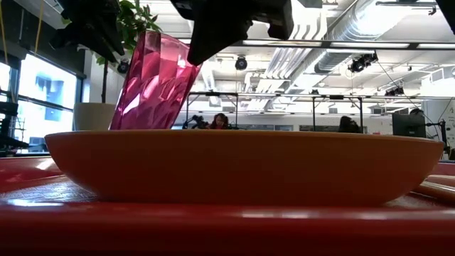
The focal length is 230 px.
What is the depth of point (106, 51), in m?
0.442
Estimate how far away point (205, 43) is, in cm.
28.3
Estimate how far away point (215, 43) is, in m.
0.293
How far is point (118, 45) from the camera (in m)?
0.430
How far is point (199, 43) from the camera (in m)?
0.287
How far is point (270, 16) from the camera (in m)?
0.268
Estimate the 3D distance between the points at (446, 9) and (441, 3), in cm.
1.3
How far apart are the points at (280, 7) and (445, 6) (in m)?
0.337
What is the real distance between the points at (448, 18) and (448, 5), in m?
0.021
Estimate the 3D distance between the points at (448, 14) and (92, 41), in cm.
61.0
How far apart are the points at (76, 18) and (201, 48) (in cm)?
29.8
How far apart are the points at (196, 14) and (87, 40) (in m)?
0.246
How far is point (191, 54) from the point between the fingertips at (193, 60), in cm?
0.7
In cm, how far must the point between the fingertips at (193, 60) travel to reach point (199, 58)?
0.8
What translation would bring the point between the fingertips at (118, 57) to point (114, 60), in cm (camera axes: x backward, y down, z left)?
-0.3, 0.3, 1.0
